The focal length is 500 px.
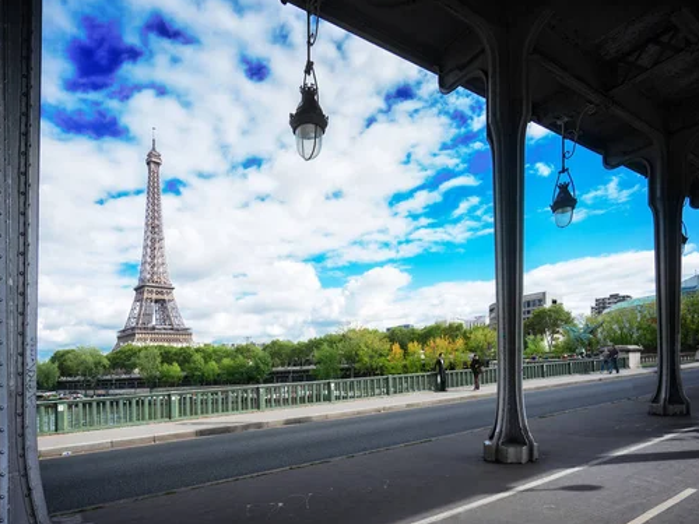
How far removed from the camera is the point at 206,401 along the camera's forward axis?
15.4 metres

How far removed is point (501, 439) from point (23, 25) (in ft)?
25.0

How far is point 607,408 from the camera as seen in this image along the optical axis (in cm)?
1437

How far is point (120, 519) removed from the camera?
17.3ft

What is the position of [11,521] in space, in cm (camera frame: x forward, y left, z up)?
(376, 262, -202)

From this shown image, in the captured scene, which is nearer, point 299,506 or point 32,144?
point 32,144

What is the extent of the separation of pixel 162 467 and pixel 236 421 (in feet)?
18.6

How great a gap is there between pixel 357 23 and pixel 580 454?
297 inches

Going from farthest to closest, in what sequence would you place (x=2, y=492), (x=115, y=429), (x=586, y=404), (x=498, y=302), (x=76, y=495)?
(x=586, y=404) > (x=115, y=429) > (x=498, y=302) > (x=76, y=495) > (x=2, y=492)

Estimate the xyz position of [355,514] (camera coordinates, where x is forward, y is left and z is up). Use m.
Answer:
(5.25, -0.06, -2.66)

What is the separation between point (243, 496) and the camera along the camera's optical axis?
6063 millimetres

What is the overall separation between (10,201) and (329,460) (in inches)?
245

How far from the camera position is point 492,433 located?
7815 mm

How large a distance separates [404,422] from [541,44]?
9498mm

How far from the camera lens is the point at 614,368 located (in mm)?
36369

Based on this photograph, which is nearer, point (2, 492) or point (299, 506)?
point (2, 492)

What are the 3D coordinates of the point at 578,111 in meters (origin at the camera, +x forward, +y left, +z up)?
(11.22, -4.99, 3.30)

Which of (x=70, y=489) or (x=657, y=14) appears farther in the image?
(x=657, y=14)

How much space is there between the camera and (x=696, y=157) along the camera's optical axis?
14.8 metres

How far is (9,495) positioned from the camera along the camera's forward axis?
3.75m

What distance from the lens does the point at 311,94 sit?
241 inches

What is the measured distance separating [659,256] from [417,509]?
33.5 feet

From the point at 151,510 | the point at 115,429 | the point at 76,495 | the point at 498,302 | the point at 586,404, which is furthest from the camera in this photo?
the point at 586,404
